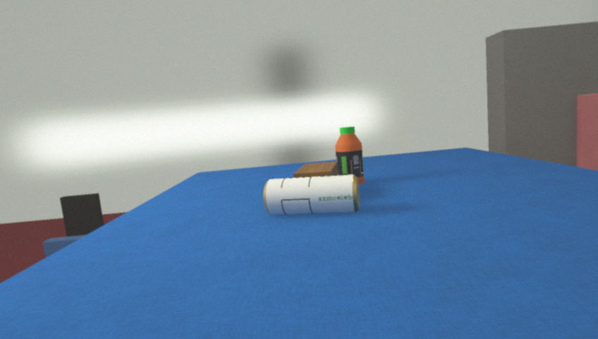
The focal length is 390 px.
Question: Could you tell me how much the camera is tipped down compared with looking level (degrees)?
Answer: 8

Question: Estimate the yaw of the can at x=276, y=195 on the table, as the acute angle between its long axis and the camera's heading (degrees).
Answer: 76

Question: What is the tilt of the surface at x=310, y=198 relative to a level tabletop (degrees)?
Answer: 86

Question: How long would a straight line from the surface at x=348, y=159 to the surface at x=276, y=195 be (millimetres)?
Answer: 241

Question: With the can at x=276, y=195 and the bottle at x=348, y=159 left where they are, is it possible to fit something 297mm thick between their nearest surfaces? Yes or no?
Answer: no

